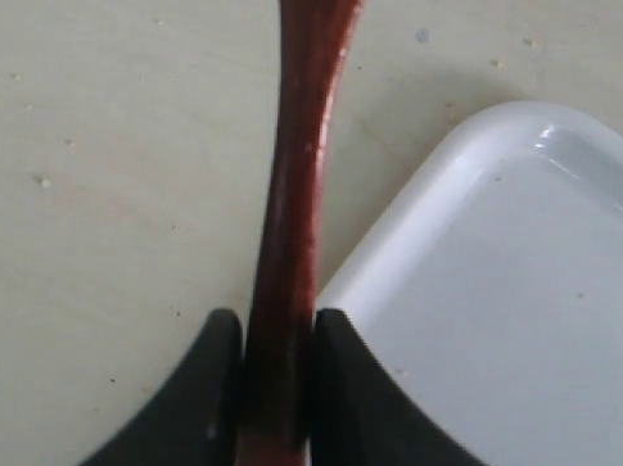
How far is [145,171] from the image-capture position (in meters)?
0.218

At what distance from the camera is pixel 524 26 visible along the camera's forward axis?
0.650 feet

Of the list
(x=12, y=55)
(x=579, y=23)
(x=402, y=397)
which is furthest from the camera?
(x=12, y=55)

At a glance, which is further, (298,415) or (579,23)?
(579,23)

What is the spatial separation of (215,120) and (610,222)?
13.1 cm

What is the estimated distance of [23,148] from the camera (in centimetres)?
22.1

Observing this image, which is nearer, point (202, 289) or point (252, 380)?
point (252, 380)

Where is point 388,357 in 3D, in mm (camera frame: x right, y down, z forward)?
(26, 42, 219)

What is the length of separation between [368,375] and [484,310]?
0.128 meters

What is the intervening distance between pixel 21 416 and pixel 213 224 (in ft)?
0.346

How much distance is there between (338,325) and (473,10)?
0.430 ft

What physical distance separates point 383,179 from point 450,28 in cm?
5.2

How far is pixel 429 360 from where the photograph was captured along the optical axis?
0.218 metres

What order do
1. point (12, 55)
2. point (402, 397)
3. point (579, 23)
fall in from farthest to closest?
point (12, 55) → point (579, 23) → point (402, 397)

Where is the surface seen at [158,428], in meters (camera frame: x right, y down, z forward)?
(-0.019, 0.024, 0.078)

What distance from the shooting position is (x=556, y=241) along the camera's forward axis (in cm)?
20.7

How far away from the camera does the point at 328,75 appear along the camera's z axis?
9.9cm

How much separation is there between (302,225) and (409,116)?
0.375ft

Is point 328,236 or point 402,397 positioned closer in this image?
point 402,397

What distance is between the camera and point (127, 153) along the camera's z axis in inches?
8.57

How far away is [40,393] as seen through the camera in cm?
23.6

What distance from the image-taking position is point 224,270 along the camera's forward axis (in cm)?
22.1

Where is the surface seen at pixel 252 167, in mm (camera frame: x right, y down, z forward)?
(-20, -22, 214)
